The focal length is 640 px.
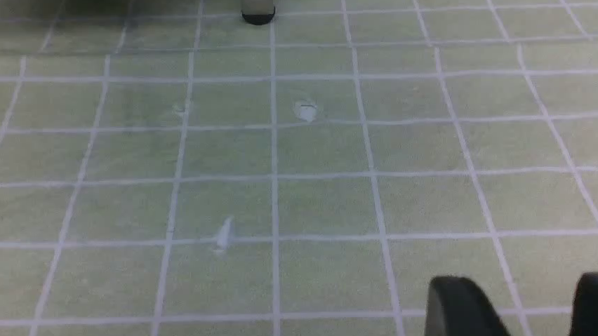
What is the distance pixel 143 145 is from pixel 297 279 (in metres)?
0.116

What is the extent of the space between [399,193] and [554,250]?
71mm

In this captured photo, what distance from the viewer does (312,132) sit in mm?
336

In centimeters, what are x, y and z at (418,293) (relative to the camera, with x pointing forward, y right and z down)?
(26.5, 4.9, 5.2)

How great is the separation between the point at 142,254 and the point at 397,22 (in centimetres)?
23.0

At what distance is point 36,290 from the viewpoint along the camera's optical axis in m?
0.263

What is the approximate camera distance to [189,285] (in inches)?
10.47

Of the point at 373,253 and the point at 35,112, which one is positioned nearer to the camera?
the point at 373,253

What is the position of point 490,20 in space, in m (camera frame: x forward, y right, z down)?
(0.417, 0.122, -0.094)

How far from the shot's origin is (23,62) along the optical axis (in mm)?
373

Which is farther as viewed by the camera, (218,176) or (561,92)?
(561,92)

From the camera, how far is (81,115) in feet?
1.127

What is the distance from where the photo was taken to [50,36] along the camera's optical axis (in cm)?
40.4

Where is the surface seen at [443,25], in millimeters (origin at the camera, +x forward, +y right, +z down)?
(412, 91, -91)

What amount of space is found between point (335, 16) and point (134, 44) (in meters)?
0.130

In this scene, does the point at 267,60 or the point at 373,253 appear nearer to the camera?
the point at 373,253

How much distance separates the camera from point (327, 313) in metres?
0.257

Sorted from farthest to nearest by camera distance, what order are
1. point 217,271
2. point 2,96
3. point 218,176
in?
point 2,96
point 218,176
point 217,271

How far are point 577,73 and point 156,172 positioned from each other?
246 millimetres

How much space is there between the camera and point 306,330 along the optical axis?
251 millimetres

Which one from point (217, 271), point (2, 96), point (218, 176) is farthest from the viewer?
point (2, 96)

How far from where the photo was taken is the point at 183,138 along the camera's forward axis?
0.331 m

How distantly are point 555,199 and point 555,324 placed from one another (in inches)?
2.78
